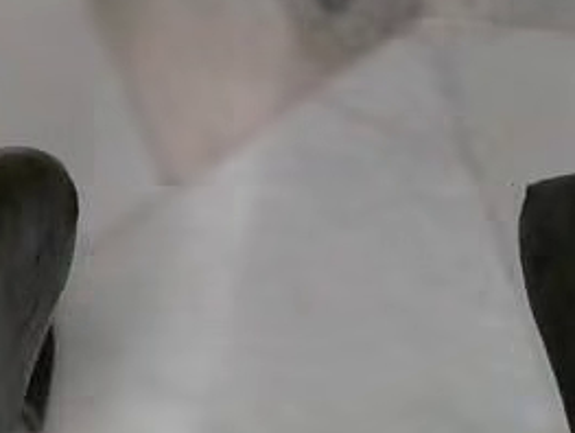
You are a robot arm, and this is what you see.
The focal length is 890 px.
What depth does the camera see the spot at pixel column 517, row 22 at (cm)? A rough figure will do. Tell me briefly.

About 65 centimeters from the camera.

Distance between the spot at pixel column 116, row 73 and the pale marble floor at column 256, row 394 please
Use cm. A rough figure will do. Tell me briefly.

25 centimeters or so.

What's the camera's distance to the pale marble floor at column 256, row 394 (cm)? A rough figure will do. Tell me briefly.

Depth: 63 centimeters.

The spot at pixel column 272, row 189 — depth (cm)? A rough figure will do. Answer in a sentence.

I'd say 63 centimeters.

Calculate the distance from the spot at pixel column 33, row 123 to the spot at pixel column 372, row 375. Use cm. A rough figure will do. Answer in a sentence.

They're about 30 centimeters apart.

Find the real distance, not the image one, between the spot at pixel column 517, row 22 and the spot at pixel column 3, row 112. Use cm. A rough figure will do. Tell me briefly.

Around 38 centimeters.

